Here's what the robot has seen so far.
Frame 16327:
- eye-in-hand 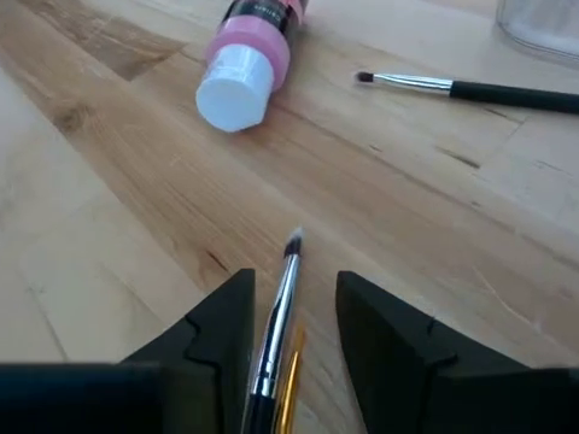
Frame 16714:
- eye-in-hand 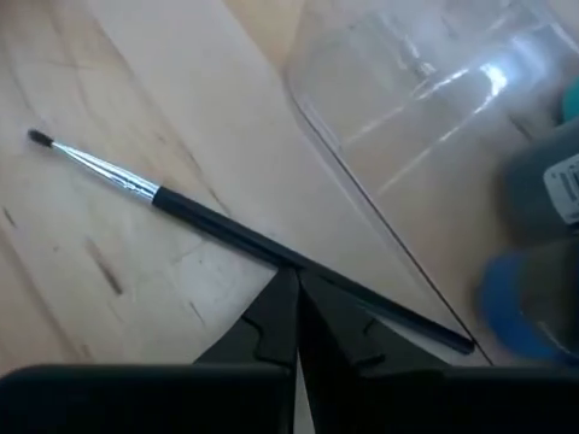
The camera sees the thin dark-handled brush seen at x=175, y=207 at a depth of eleven centimetres.
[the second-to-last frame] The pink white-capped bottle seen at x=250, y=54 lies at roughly fifteen centimetres from the camera.
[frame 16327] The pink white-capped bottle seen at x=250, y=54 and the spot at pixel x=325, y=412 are twelve centimetres apart.
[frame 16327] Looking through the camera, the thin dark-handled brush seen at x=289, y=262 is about twelve centimetres away.
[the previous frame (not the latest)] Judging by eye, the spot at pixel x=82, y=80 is twenty-one centimetres from the camera.
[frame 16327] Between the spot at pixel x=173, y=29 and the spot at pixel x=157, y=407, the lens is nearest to the spot at pixel x=157, y=407.
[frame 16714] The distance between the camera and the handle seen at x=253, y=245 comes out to eleven centimetres.
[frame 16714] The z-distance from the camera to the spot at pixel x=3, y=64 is ten centimetres.
